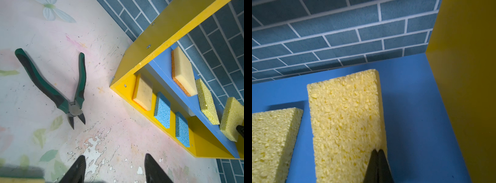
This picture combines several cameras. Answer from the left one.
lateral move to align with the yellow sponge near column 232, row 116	Right 36.8 cm
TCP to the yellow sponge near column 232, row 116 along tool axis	20.0 cm
